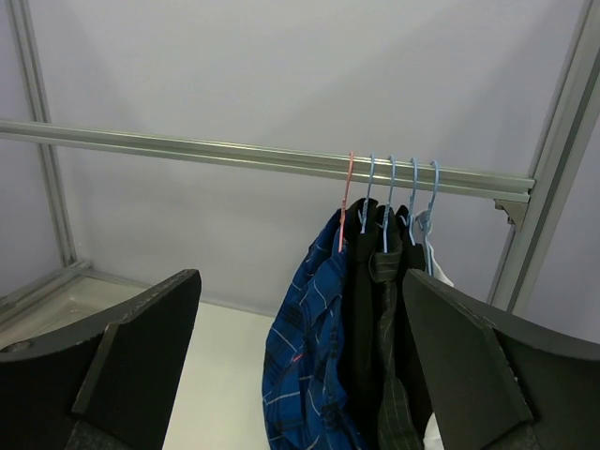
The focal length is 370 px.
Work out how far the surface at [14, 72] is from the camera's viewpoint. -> 86.7 cm
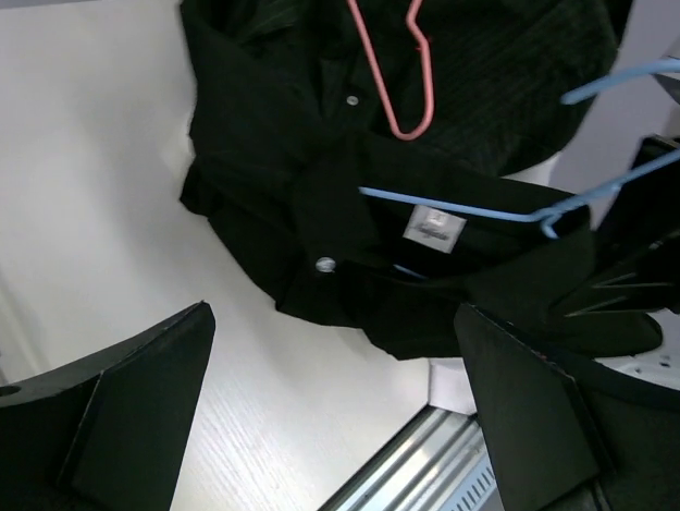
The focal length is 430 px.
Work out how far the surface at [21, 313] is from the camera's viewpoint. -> 41.5 cm
